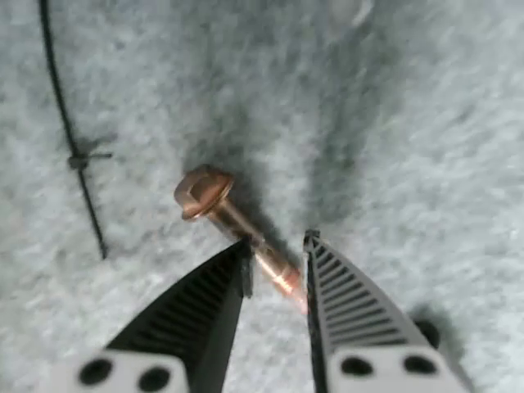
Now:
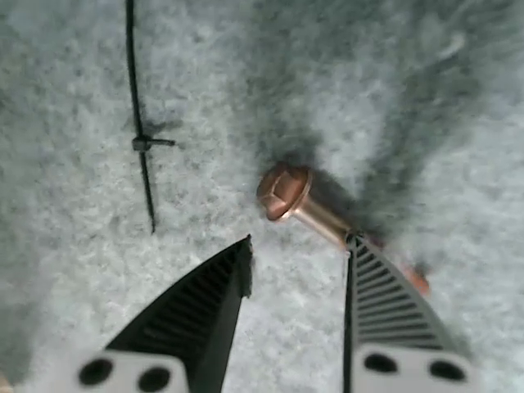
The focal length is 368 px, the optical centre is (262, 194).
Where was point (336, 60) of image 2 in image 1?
[259, 47]
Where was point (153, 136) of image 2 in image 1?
[89, 153]
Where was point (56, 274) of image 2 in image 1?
[3, 330]
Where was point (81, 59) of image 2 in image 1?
[2, 83]
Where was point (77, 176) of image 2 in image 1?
[13, 213]
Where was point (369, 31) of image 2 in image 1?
[285, 12]
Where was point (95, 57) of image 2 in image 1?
[16, 80]
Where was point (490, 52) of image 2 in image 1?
[400, 18]
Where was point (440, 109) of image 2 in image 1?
[367, 79]
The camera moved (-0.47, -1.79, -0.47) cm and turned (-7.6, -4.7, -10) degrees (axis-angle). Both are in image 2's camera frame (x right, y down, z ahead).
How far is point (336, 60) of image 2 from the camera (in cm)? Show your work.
Same point in image 1: (259, 47)
Lens distortion: small
With the camera's turn undone = (259, 47) rotated by (7.6, 4.7, 10) degrees = (322, -9)
Disparity in y = -9 - 60 = -69 px
Pixels from centre = -9 - 194 = -203 px
Depth = (focal length · move down - pixels from centre · move ahead) / disparity = (368 · (-1.79) - (-203) · (-0.47)) / (-69) = (-658.72 - 95.41) / (-69) = -754.13 / (-69) = 10.9 cm
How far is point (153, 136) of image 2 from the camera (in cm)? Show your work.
Same point in image 1: (89, 153)
Lens distortion: small
With the camera's turn undone = (89, 153) rotated by (7.6, 4.7, 10) degrees = (134, 78)
Disparity in y = 78 - 136 = -58 px
Pixels from centre = 78 - 194 = -116 px
Depth = (focal length · move down - pixels from centre · move ahead) / disparity = (368 · (-1.79) - (-116) · (-0.47)) / (-58) = (-658.72 - 54.52) / (-58) = -713.24 / (-58) = 12.3 cm
